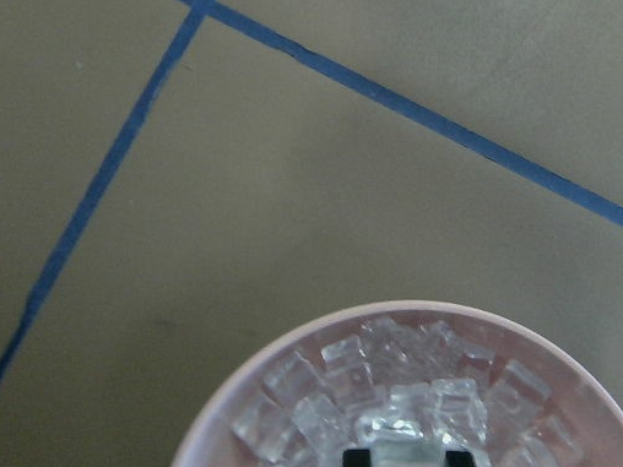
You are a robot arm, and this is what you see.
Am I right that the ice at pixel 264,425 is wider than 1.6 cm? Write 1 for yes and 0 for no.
1
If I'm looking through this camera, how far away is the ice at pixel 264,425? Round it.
0.27 m
